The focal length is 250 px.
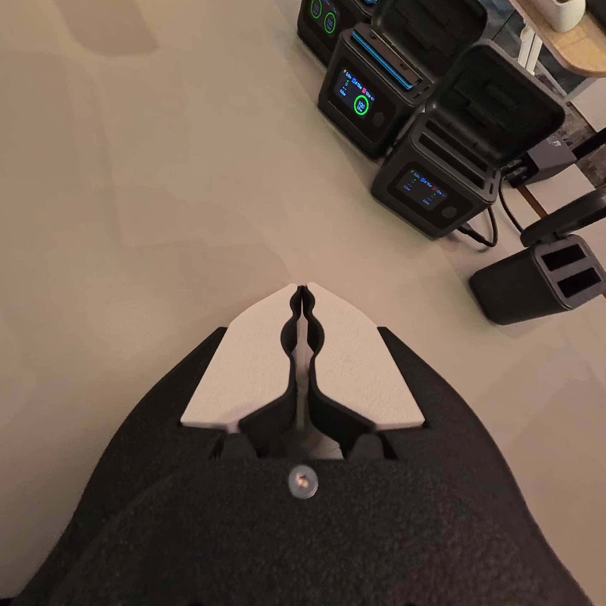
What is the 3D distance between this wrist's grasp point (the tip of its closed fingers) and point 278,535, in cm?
11.2

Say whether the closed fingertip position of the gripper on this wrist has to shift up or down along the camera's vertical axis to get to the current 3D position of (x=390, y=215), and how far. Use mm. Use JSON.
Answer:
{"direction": "up", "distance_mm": 63}

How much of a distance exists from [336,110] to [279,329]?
0.21 m

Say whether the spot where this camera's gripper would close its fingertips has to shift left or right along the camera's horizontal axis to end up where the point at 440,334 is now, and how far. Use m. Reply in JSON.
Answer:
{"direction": "right", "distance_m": 0.100}

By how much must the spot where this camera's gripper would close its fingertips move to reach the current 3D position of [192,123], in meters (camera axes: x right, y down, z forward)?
(-0.076, -0.114, 0.030)

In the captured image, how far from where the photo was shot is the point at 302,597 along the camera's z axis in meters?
0.04

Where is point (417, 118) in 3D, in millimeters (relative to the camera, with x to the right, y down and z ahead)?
(81, -130, 179)

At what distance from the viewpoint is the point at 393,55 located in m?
0.18

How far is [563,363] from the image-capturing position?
0.718 ft

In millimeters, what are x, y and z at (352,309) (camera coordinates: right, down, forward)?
(20, 3, 105)

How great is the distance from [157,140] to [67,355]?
0.444ft

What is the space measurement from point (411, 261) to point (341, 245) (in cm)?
6.0

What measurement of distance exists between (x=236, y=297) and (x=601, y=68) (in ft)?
1.04

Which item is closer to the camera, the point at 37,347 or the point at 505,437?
the point at 37,347

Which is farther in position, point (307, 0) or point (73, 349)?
point (307, 0)

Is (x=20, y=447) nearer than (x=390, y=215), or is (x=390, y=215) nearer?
(x=20, y=447)

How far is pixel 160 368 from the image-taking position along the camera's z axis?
123 mm

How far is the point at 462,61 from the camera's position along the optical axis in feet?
0.51

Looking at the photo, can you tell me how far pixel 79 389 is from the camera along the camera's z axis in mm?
110

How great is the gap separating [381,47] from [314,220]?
0.415 ft

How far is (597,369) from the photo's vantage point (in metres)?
0.23

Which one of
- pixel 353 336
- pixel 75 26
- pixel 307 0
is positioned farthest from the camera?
pixel 307 0

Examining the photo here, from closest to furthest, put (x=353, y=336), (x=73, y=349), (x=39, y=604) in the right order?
(x=39, y=604)
(x=353, y=336)
(x=73, y=349)

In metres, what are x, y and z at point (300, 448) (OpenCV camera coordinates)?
(-0.001, 0.075, 0.132)

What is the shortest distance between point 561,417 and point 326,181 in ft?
0.85

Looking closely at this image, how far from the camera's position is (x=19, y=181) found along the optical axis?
128 mm

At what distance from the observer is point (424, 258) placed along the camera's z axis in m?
0.20
